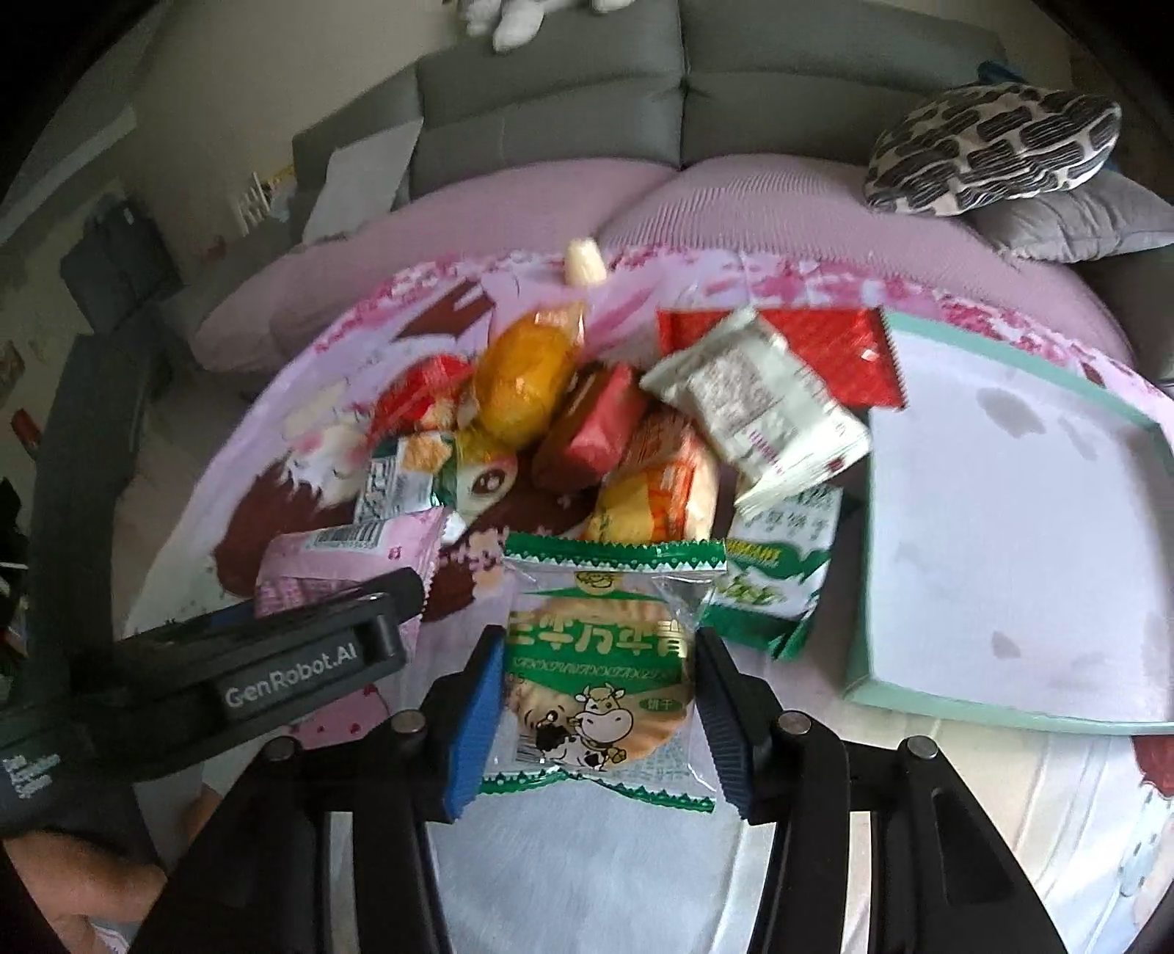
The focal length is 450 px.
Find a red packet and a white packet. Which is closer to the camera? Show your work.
Red packet: pixel (591, 437), depth ≈ 18.8 cm
White packet: pixel (756, 412), depth ≈ 16.6 cm
Compare the depths: 16.6 < 18.8
Answer: white packet
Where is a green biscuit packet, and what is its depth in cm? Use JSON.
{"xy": [778, 573], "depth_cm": 14.9}
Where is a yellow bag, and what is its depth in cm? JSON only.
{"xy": [525, 382], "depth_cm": 21.4}
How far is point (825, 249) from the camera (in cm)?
33.9
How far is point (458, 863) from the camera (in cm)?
12.7
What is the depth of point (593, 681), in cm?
10.3
